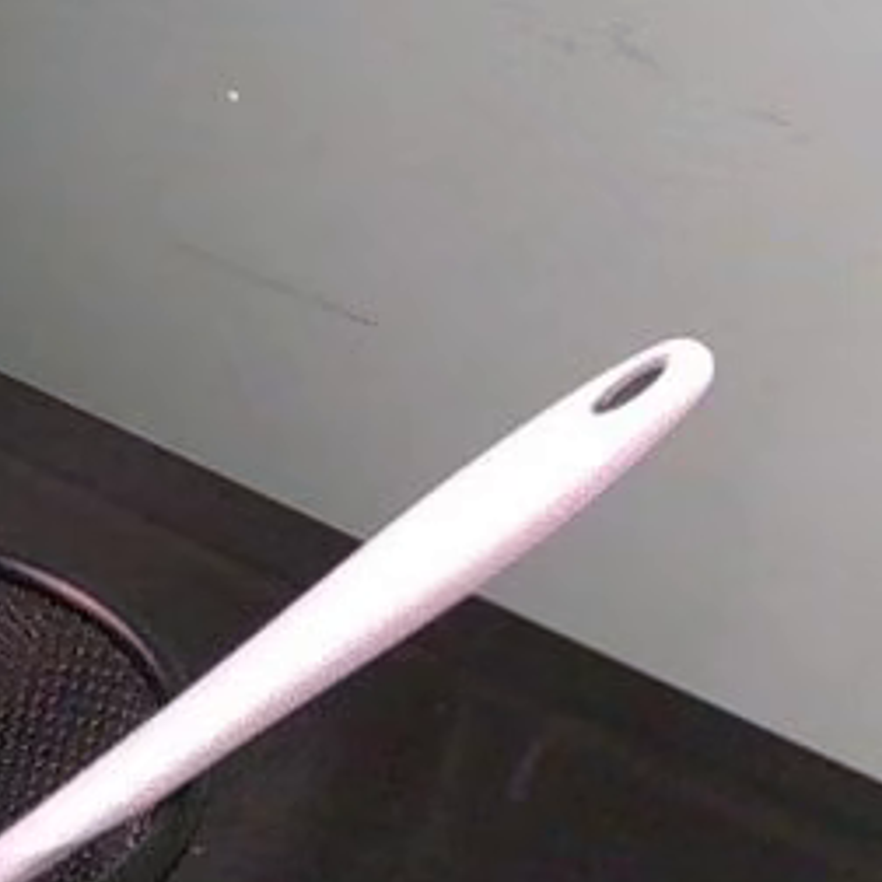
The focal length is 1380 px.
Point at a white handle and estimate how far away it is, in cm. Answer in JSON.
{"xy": [586, 439], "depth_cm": 16.1}
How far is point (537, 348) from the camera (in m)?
0.731
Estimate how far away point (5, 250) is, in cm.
81.0
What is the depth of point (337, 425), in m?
0.784
